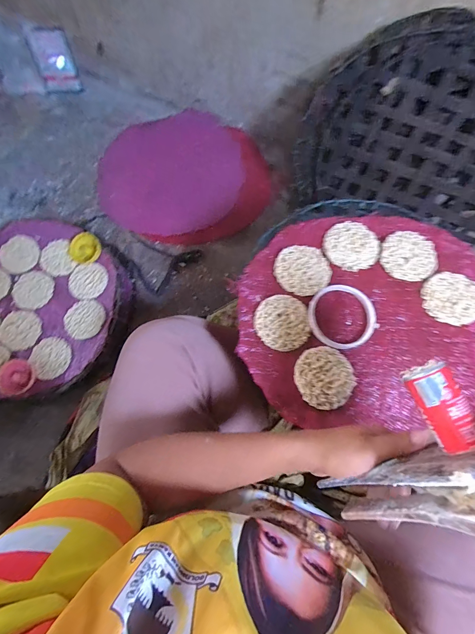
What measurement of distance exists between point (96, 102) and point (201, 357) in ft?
2.524

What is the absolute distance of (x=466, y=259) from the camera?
0.451m

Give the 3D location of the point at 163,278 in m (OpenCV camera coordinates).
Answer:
(-0.161, -0.085, 0.672)

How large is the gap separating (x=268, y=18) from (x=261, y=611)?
812mm

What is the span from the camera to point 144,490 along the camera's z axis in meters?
0.313

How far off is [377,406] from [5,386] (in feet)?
2.013

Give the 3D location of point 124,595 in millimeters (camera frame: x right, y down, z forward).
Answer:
(-68, 167, 184)

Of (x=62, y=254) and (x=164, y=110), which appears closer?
(x=62, y=254)

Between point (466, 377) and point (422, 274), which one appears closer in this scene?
point (466, 377)

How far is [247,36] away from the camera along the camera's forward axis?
588 mm

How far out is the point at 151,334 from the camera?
1.472ft

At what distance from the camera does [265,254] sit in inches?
17.63

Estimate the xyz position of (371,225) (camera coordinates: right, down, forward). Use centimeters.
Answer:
(20.1, -13.7, 46.2)

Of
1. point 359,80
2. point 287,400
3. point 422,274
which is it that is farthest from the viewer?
point 359,80

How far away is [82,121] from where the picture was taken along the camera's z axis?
0.775 meters

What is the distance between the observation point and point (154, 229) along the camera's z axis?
701 mm

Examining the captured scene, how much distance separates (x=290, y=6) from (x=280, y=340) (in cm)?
56.7

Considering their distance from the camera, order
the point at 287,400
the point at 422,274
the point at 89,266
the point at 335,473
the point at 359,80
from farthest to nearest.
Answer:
the point at 89,266
the point at 359,80
the point at 422,274
the point at 287,400
the point at 335,473

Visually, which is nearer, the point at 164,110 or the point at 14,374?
the point at 14,374

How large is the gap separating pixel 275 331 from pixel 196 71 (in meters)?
0.650

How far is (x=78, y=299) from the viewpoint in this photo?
609 millimetres

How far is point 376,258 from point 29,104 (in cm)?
86.4

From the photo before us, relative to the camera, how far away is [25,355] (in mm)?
579
